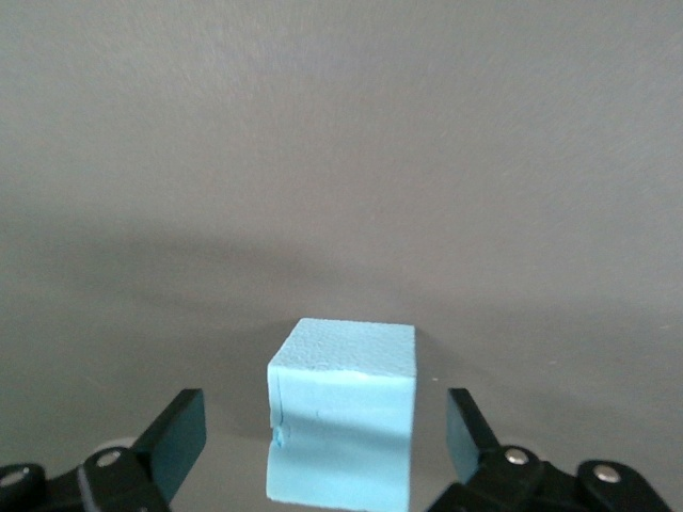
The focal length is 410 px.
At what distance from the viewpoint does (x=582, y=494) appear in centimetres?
9.5

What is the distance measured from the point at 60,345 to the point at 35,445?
0.07 meters

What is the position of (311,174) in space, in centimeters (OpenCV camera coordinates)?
(-1.6, -4.1, 20.2)

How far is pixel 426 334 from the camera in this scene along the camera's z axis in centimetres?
21.0

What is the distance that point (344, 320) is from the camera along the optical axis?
0.21 meters

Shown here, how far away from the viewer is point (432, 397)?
216 millimetres

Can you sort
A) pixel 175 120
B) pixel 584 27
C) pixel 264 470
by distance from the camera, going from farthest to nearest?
pixel 264 470
pixel 175 120
pixel 584 27

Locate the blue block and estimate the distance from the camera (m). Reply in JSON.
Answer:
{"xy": [342, 410], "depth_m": 0.152}

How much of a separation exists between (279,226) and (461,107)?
10.4cm

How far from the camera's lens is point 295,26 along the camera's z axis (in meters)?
0.19

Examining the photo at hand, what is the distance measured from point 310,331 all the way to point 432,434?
91mm

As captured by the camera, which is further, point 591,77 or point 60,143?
point 60,143

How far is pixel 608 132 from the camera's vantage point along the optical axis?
7.25 inches

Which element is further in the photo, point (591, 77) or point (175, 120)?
point (175, 120)

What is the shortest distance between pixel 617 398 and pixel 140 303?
0.833ft

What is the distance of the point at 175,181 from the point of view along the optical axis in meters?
0.21

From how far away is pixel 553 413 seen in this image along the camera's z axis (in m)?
0.21

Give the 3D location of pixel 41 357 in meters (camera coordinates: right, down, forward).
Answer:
(-0.176, 0.058, 0.238)
